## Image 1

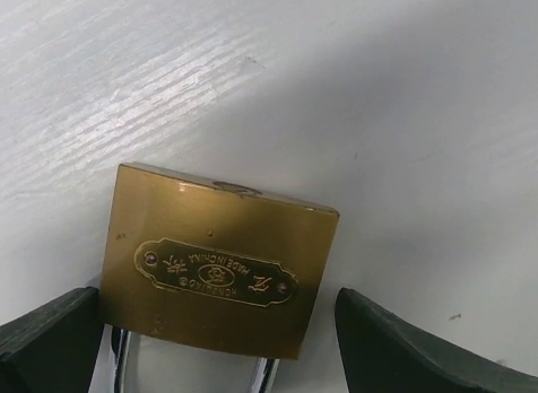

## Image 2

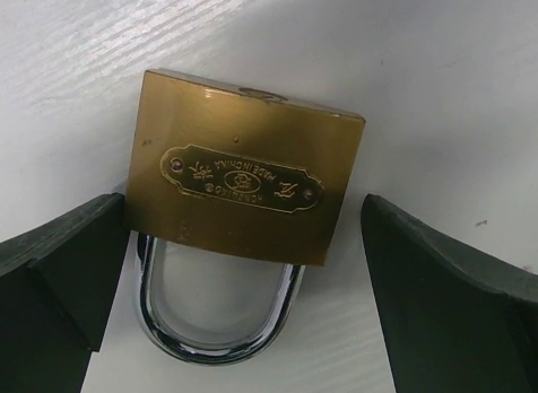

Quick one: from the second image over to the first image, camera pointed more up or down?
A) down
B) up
B) up
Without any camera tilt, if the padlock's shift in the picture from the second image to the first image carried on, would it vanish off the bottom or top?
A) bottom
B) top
A) bottom
